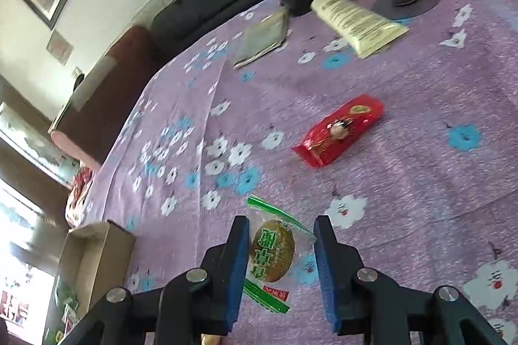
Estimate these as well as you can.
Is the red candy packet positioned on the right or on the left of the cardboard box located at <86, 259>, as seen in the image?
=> Right
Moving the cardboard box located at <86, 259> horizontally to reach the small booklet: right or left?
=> Right
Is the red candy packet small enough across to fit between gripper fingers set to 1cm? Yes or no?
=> No
